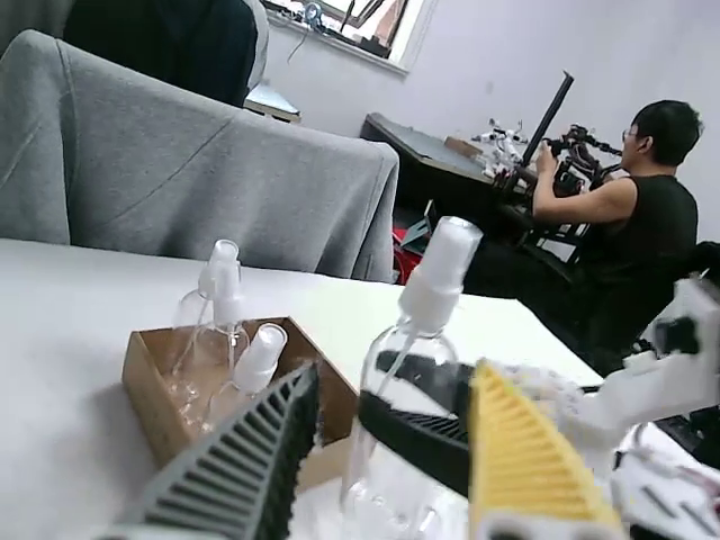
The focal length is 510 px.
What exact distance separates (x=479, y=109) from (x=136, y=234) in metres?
2.11

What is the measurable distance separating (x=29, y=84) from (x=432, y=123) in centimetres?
201.5

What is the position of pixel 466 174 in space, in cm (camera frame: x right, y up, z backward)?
(38.6, 35.5, -187.8)

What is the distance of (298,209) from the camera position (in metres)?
0.64

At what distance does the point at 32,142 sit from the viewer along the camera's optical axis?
1.587 feet

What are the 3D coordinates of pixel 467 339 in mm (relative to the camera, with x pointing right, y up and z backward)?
(146, -94, -700)

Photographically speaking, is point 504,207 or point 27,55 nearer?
point 27,55

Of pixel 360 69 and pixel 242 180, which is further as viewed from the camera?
pixel 360 69

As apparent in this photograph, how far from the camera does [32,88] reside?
0.47 m

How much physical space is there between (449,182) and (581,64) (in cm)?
117.0

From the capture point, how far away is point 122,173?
0.53 meters

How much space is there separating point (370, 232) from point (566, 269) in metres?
1.11

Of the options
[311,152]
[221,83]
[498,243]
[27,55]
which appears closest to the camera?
[27,55]

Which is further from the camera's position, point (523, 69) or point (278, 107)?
point (523, 69)

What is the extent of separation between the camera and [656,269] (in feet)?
4.84

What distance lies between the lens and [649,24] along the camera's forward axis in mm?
2377

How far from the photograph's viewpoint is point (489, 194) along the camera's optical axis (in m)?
1.96

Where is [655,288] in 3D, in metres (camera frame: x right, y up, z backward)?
(0.862, -0.052, -1.497)

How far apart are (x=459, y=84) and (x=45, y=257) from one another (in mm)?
2095

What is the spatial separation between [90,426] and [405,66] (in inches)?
81.32

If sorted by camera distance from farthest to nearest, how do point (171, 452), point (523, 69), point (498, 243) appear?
point (523, 69) → point (498, 243) → point (171, 452)

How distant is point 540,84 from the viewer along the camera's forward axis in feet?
8.09

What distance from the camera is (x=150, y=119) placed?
0.51 m
